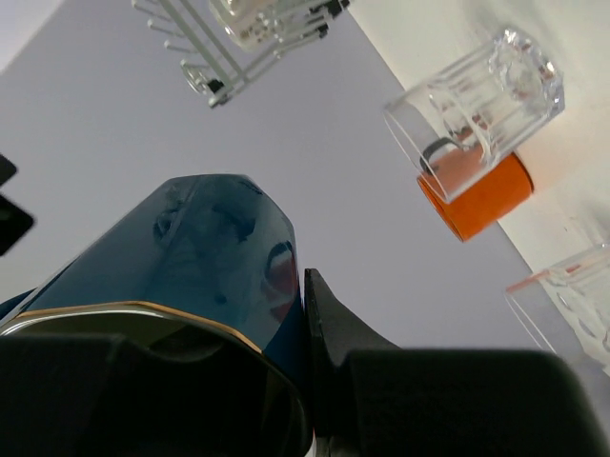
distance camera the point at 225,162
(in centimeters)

around 70.9 cm

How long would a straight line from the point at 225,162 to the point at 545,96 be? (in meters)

around 0.571 m

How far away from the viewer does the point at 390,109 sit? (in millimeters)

around 248 mm

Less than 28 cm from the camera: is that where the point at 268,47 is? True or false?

false

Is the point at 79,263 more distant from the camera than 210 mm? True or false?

false

